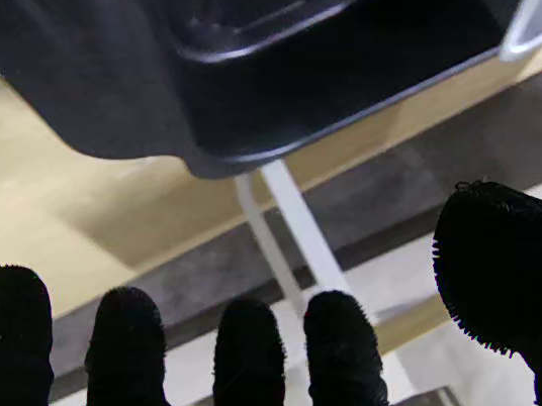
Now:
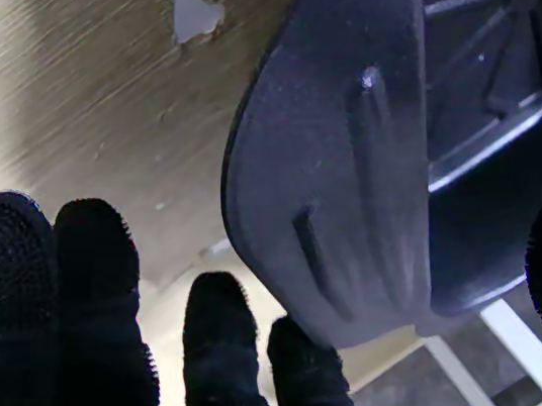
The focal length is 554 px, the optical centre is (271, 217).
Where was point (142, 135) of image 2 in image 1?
out of view
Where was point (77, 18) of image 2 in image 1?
out of view
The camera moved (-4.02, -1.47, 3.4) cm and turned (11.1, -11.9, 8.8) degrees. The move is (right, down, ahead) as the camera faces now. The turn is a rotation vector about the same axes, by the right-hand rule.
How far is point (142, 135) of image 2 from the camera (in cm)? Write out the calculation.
In image 1: out of view, so can't triangulate
Estimated depth ≈ 14.5 cm
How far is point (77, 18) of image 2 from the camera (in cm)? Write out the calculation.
In image 1: out of view, so can't triangulate
Estimated depth ≈ 11.3 cm
